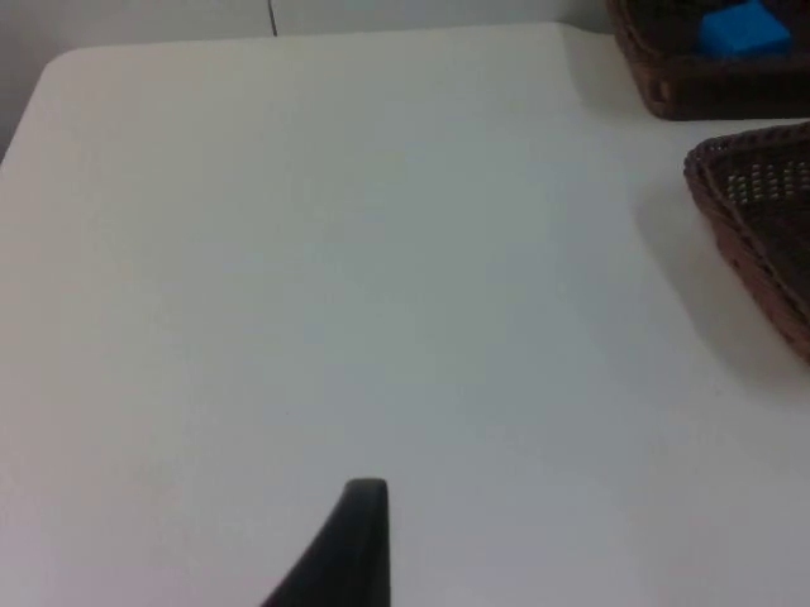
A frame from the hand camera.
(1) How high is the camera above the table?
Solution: 39.3 centimetres
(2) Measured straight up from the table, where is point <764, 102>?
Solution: 2.7 centimetres
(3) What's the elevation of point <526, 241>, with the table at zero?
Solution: 0.0 centimetres
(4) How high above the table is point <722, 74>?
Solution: 6.2 centimetres
